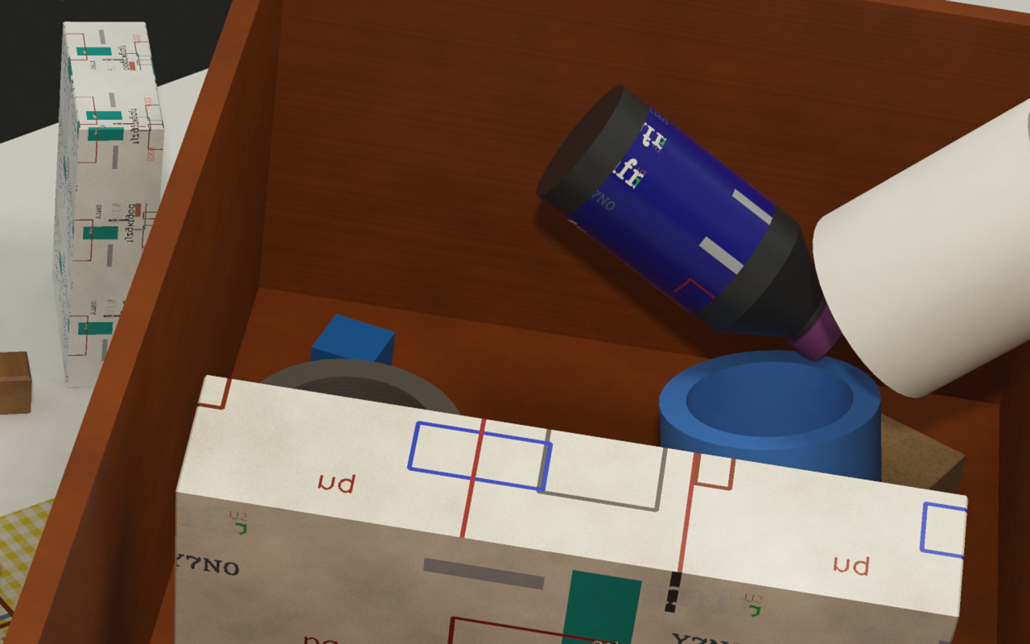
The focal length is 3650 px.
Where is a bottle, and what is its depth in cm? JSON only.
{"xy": [688, 224], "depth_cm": 163.7}
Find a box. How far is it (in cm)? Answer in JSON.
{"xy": [102, 183], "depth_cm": 168.9}
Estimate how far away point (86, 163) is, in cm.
168.1
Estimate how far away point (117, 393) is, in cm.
139.5
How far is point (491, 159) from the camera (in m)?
1.78
